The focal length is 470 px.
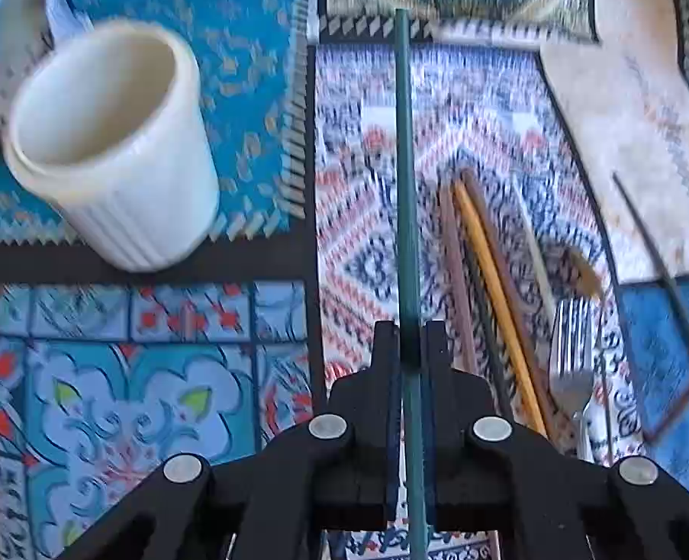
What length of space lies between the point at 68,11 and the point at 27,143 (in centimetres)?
20.4

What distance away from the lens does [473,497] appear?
0.069 m

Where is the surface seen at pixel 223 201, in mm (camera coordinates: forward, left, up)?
(256, 69, 42)

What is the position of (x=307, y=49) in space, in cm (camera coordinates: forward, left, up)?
(30.0, 3.0, 15.9)

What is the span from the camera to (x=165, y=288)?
0.773ft

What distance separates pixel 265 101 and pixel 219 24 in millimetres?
91

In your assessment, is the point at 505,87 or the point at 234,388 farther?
the point at 505,87

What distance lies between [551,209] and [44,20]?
42.9 centimetres

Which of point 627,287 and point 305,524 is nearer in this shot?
point 305,524

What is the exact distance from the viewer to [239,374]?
22.4 cm

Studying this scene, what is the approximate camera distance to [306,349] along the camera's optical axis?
22.9 cm

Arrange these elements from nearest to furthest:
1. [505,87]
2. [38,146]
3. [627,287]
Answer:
1. [38,146]
2. [627,287]
3. [505,87]

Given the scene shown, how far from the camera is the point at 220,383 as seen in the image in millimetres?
221

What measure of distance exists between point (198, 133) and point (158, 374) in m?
0.118

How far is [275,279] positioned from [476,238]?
0.111m

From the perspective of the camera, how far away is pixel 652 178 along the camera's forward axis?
0.274m

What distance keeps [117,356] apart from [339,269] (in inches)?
5.01

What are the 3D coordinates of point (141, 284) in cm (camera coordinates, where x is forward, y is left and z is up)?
(23.6, 10.9, -0.5)

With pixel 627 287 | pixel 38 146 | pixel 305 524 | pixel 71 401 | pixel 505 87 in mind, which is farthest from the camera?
pixel 505 87

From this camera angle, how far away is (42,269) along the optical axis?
0.772ft

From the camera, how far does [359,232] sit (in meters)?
0.253

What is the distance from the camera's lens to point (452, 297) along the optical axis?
9.49 inches

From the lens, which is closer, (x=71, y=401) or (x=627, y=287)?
(x=71, y=401)
